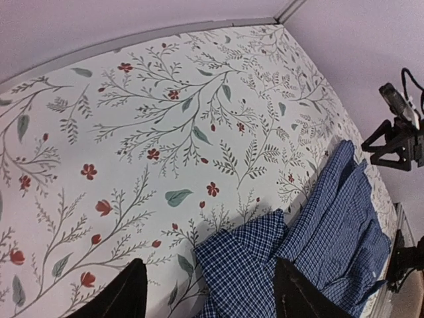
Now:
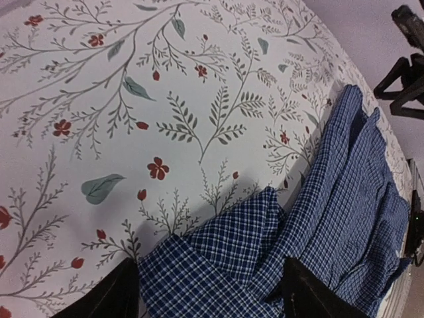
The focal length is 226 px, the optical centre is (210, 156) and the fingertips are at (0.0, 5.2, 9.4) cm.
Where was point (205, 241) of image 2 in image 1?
[240, 235]
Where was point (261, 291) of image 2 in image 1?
[271, 274]
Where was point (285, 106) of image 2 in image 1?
[293, 155]
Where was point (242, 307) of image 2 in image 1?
[260, 280]
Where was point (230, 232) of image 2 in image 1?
[255, 232]
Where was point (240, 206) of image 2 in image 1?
[261, 218]
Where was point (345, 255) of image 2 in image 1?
[330, 268]
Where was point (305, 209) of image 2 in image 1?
[302, 225]
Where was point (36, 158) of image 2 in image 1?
[134, 171]
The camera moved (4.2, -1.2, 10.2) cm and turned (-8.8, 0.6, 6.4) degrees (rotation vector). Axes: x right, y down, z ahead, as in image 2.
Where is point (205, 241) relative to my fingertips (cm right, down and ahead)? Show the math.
Match in image 1: (240, 235)
Lens distortion: small
Corrected for the turn = (240, 235) rotated by (8.8, -0.6, -6.4) degrees = (243, 194)
Shift in y = 194 - 241 = -47 px
Pixels from centre = 194 - 156 = 38 px
Depth = (focal length · move down - pixels from centre · move ahead) / shift = (226 · (-1.2) - 38 · 10.2) / (-47) = (-271.2 - 387.6) / (-47) = -658.8 / (-47) = 14.0 cm
Right of the camera ≈ -0.3 cm
Down from the camera ≈ 5.6 cm
Offset = (right, down, depth) - fingertips = (-0.3, 5.6, 14.0) - (0.0, 5.2, 9.4) = (-0.3, 0.4, 4.6) cm
Is that point where the fingertips would close? no
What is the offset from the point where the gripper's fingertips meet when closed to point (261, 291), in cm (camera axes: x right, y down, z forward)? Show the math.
Match in image 1: (271, 274)
Lens distortion: large, but it mostly cancels out here
Corrected for the turn = (271, 274) rotated by (8.8, -0.6, -6.4) degrees = (275, 226)
Shift in y = 226 - 291 = -65 px
Pixels from centre = 226 - 156 = 70 px
Depth = (focal length · move down - pixels from centre · move ahead) / shift = (226 · (-1.2) - 70 · 10.2) / (-65) = (-271.2 - 714) / (-65) = -985.2 / (-65) = 15.2 cm
Right of the camera ≈ 4.0 cm
Down from the camera ≈ 10.6 cm
Offset = (right, down, depth) - fingertips = (4.0, 10.6, 15.2) - (0.0, 5.2, 9.4) = (4.0, 5.4, 5.8) cm
Is that point where the fingertips would close? no
